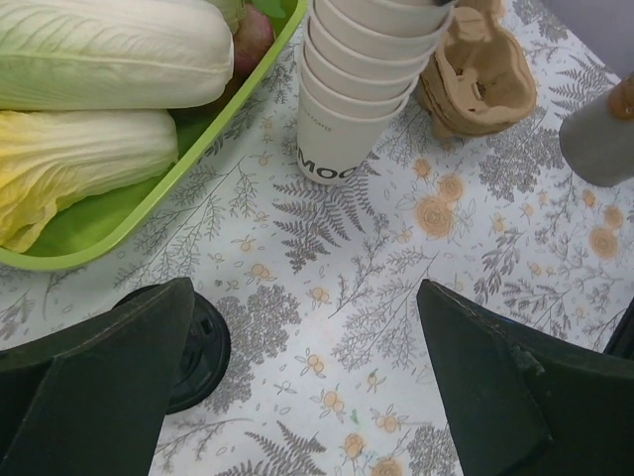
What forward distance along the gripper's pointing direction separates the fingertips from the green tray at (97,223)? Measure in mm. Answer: 144 millimetres.
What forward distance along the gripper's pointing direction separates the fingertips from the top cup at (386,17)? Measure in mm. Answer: 123 millimetres.
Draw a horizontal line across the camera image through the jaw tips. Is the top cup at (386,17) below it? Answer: No.
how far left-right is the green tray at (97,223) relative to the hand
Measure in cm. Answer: 18.4 centimetres left.
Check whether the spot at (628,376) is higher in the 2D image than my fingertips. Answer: No.
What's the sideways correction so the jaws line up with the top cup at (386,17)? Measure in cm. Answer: 3.9 centimetres right.
